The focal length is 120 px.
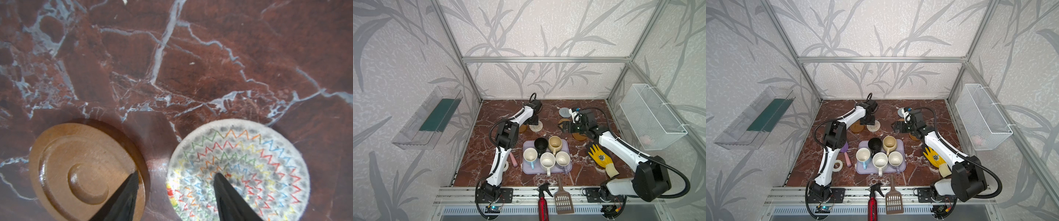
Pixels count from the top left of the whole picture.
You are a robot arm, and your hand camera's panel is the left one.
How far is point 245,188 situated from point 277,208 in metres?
0.029

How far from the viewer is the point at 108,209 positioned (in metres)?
0.062

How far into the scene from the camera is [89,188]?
11.5cm

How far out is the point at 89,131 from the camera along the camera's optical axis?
0.095 metres

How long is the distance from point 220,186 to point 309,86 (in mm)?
85

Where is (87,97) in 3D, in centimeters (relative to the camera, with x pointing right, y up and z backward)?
(-7.3, 1.0, -10.2)

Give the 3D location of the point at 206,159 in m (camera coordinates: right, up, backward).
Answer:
(0.023, -0.035, -0.094)

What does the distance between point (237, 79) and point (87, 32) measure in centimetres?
11.3

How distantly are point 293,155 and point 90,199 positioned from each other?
0.171 m

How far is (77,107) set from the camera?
0.105m

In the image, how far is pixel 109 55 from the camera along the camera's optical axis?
0.093m

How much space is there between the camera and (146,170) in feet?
0.355

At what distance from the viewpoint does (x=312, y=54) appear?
7.8 cm

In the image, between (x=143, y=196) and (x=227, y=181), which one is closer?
(x=227, y=181)

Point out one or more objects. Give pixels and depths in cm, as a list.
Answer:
- wooden coaster (85, 172): 11.0 cm
- cream woven coaster (248, 162): 9.0 cm

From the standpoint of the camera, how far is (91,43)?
9.3 cm

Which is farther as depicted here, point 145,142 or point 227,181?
point 145,142
